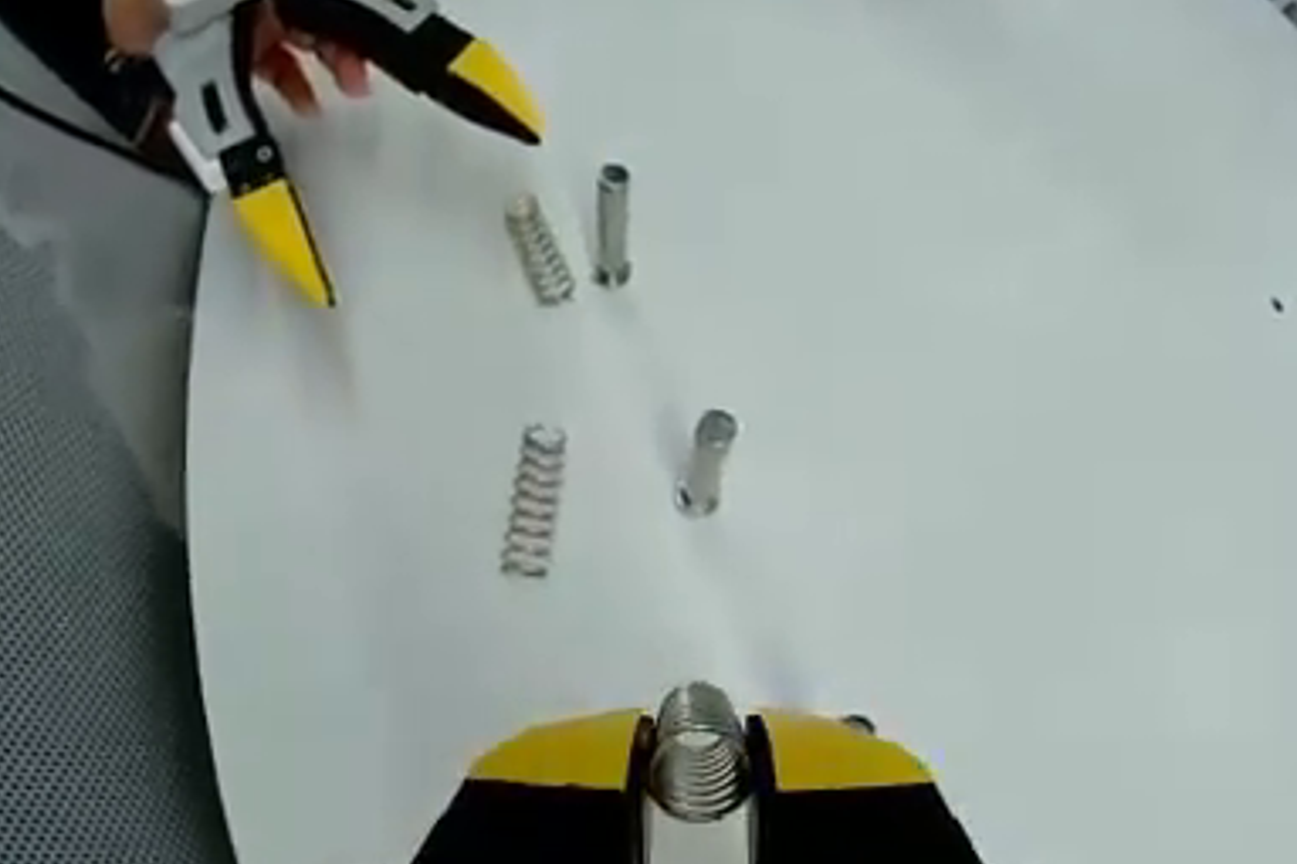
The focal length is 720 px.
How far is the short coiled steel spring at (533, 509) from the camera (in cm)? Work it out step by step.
True size ≈ 5.4 cm
Edges: (524, 573), (547, 426)
Size in the image = sqrt((547 - 524)^2 + (573 - 426)^2) = 149 px
Depth = focal length * true size / size in the image = 720 * 5.4 / 149 = 26.1 cm
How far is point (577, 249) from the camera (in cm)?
30.4
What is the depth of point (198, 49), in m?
0.201
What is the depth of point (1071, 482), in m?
0.269
